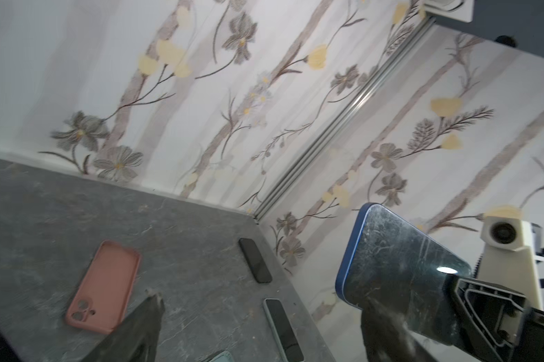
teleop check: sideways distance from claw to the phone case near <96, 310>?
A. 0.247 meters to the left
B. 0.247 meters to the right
A

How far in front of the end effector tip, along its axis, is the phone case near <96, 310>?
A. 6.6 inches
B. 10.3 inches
A

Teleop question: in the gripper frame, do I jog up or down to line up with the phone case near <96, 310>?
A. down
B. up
A

